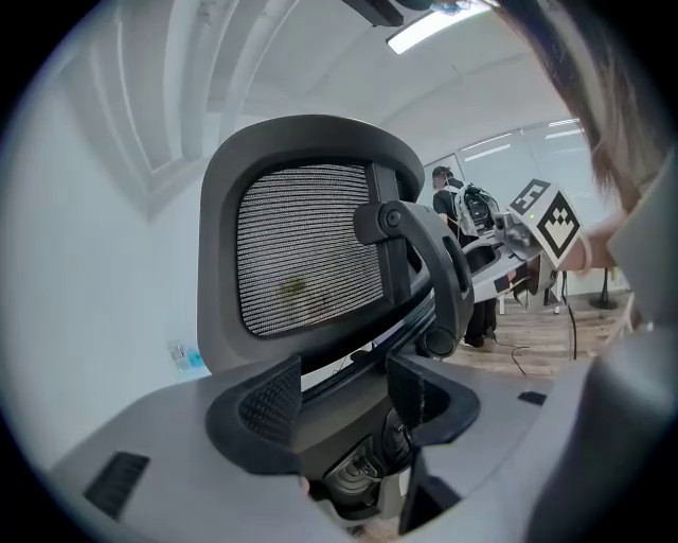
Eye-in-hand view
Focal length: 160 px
How much distance separates the camera from the spot at pixel column 404, row 288? Answer in inches.

4.7 inches.

So how far away from us is the spot at pixel column 335, row 321 in this picture? Answer in inches.

4.2 inches.

What is the distance between the camera and the spot at pixel column 208, row 333? Answer in inches.

3.4 inches.

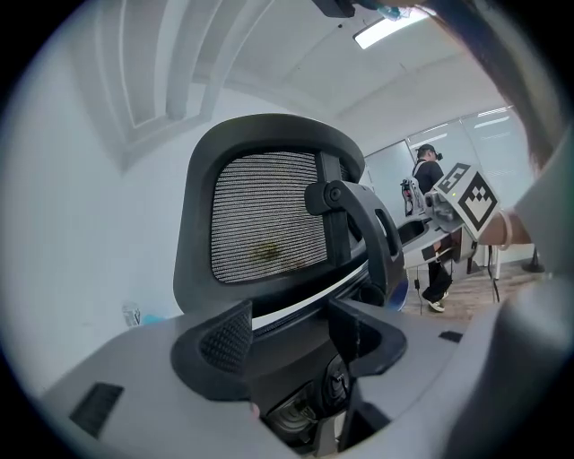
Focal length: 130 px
How much distance separates the camera from the headrest near column 265, row 216? Answer in inches.

4.3 inches.

So how far away from us is the spot at pixel column 230, row 238 in this picture? Answer in inches.

4.0 inches.

What is the distance between the camera and the spot at pixel column 270, row 250? Answer in inches.

4.3 inches.

